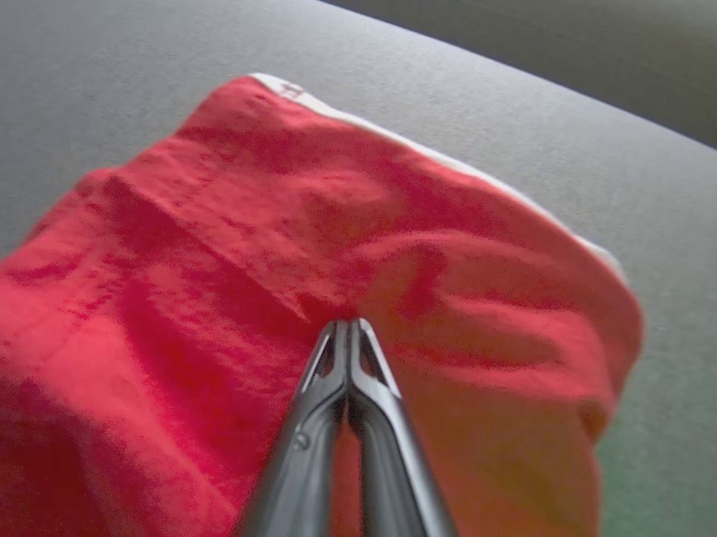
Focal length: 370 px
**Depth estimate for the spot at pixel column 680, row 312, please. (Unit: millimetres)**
149 millimetres.

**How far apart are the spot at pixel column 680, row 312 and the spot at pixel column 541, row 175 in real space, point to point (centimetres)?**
It comes to 8.8 centimetres.

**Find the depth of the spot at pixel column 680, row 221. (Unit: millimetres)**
It's about 178 millimetres away.

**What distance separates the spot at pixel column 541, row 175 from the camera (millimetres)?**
The spot at pixel column 541, row 175 sits about 197 millimetres away.

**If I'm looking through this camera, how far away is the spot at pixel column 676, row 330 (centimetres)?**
That's 14.4 centimetres.

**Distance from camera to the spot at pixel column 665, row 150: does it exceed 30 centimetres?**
Nope.

